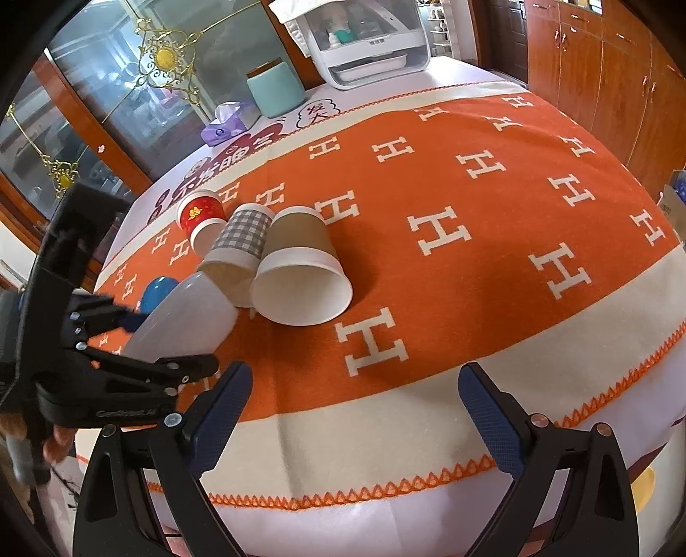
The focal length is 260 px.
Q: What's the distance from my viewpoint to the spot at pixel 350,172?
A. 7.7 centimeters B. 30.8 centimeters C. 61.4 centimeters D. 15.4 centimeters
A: B
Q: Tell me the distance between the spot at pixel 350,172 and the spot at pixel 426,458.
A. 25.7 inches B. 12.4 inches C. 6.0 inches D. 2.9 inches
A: B
